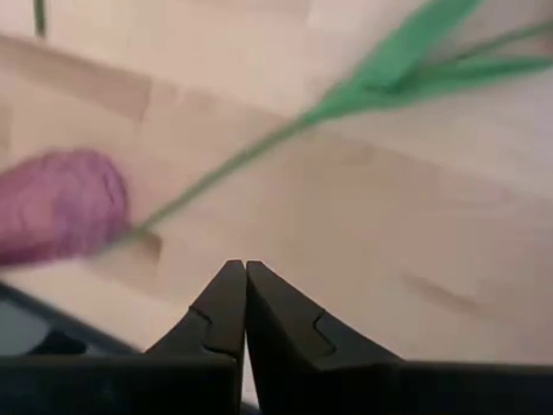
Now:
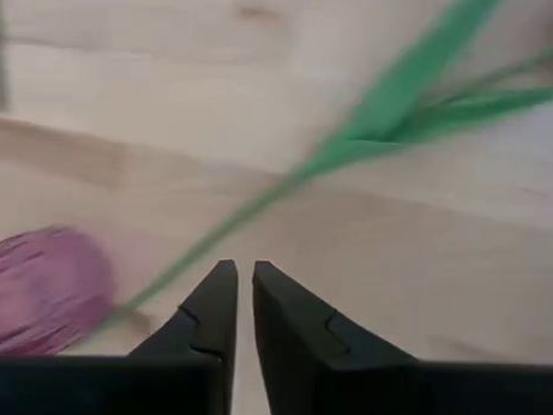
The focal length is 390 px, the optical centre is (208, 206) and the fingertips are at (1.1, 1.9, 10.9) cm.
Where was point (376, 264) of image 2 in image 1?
[366, 208]
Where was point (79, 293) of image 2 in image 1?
[97, 209]
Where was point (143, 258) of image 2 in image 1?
[158, 183]
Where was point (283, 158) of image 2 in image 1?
[293, 103]
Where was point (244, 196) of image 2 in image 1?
[254, 134]
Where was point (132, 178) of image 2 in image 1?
[156, 109]
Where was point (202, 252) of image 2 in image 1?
[210, 183]
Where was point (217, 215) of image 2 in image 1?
[228, 150]
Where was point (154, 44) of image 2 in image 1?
out of view
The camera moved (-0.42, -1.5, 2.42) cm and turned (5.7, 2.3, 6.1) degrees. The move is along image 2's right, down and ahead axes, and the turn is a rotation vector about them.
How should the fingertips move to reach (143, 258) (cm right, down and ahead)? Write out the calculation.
Same point in image 1: (158, 183)
Lens distortion: small
Without the rotation = (158, 183) rotated by (-5.7, -2.3, -6.1) degrees = (142, 228)
Shift in y = 228 - 258 = -30 px
Pixels from centre = 228 - 206 = 22 px
Depth = (focal length * move down - pixels from centre * move ahead) / shift = (390 * (-1.5) - 22 * 2.42) / (-30) = (-585 - 53.24) / (-30) = -638.24 / (-30) = 21.3 cm
Right of the camera = (x - centre x) * depth / focal length = (143 - 208) * 21.3 / 390 = -3.5 cm
Down from the camera = (y - centre y) * depth / focal length = (258 - 206) * 21.3 / 390 = 2.8 cm
Offset = (right, down, depth) - fingertips = (-3.5, 2.8, 21.3) - (1.1, 1.9, 10.9) = (-4.6, 0.9, 10.4) cm
If I closed now, would that point be between the fingertips? no
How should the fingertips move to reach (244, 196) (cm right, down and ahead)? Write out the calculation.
Same point in image 1: (254, 134)
Lens distortion: small
Without the rotation = (254, 134) rotated by (-5.7, -2.3, -6.1) degrees = (232, 170)
Shift in y = 170 - 196 = -26 px
Pixels from centre = 170 - 206 = -36 px
Depth = (focal length * move down - pixels from centre * move ahead) / shift = (390 * (-1.5) - (-36) * 2.42) / (-26) = (-585 - (-87.12)) / (-26) = -497.88 / (-26) = 19.1 cm
Right of the camera = (x - centre x) * depth / focal length = (244 - 208) * 19.1 / 390 = 1.8 cm
Down from the camera = (y - centre y) * depth / focal length = (196 - 206) * 19.1 / 390 = -0.5 cm
Offset = (right, down, depth) - fingertips = (1.8, -0.5, 19.1) - (1.1, 1.9, 10.9) = (0.7, -2.4, 8.2) cm
If I closed now, would that point be between the fingertips? no
